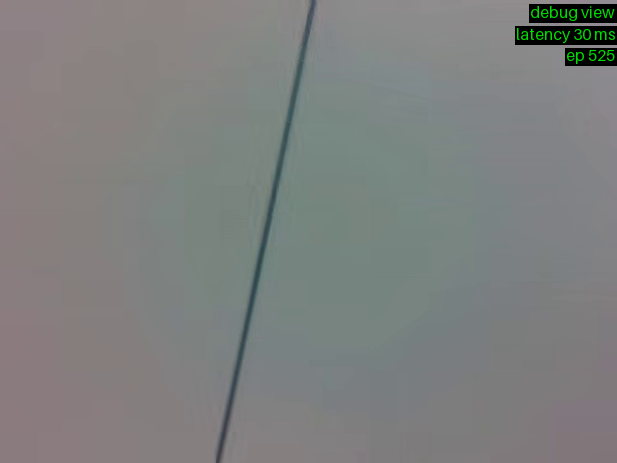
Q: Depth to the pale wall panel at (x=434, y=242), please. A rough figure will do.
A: 38 cm.
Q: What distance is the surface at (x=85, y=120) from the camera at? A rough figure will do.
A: 40 cm.
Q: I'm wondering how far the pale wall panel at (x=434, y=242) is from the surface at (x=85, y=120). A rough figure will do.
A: 24 cm.
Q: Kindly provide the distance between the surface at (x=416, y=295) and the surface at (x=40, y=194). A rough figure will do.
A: 26 cm.
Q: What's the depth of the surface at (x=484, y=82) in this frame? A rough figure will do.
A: 38 cm.
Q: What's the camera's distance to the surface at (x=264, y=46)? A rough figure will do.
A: 39 cm.
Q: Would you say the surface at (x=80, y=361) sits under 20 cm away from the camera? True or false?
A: False.
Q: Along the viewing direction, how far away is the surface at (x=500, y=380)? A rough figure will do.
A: 38 cm.
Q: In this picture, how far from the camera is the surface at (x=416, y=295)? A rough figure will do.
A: 38 cm.
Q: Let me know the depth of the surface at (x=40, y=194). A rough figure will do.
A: 40 cm.
